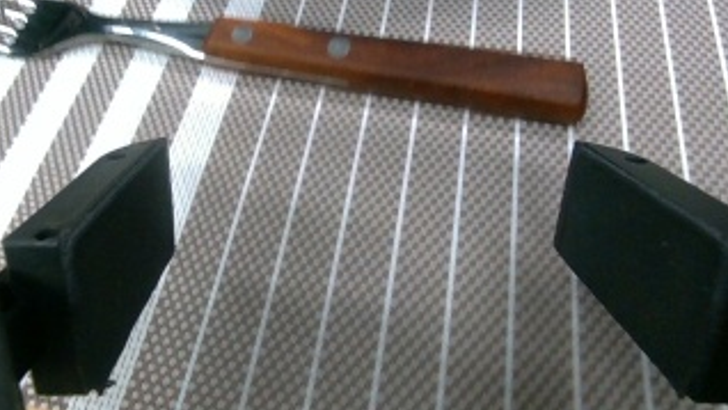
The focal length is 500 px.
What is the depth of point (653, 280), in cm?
7.1
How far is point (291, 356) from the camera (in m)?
0.104
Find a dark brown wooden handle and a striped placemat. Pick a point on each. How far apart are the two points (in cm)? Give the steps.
Dark brown wooden handle: at (495, 83), depth ~ 12.2 cm
Striped placemat: at (372, 296), depth ~ 10.8 cm
Difference in the image plane ~ 5.8 cm
Depth difference = 12.2 - 10.8 = 1.4 cm
Distance = sqrt(difference in the image plane**2 + depth difference**2) = sqrt(5.8**2 + 1.4**2) = 6.0 cm
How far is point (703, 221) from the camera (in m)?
0.064
